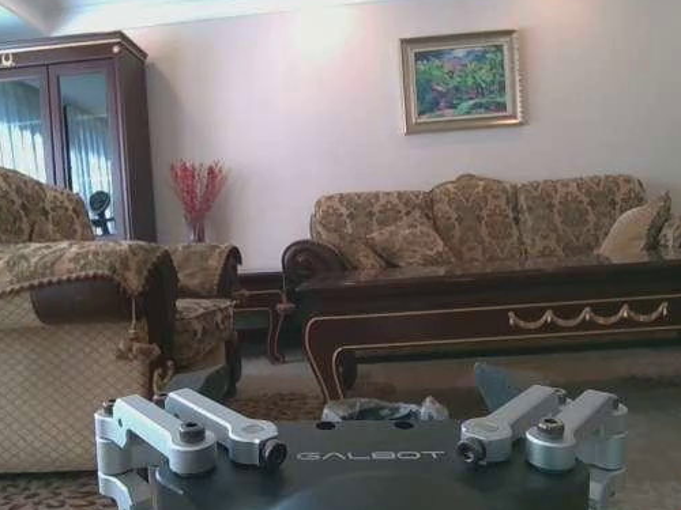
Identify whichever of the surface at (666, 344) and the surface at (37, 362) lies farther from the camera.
surface at (666, 344)
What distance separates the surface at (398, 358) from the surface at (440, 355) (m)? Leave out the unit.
0.21
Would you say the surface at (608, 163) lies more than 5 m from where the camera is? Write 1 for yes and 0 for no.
0
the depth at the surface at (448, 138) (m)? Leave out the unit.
3.61
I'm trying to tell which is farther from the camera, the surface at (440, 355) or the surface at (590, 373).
surface at (440, 355)
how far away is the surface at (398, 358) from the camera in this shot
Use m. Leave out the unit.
2.64
